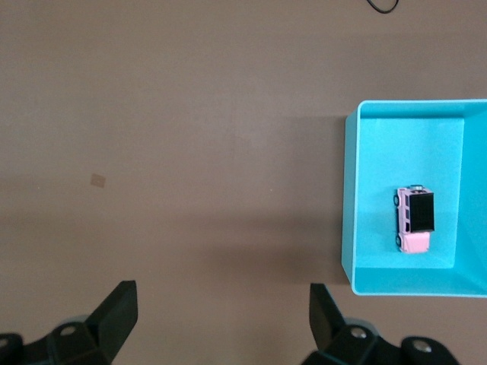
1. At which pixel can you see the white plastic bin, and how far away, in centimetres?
This photo doesn't show any white plastic bin.
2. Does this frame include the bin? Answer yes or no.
Yes.
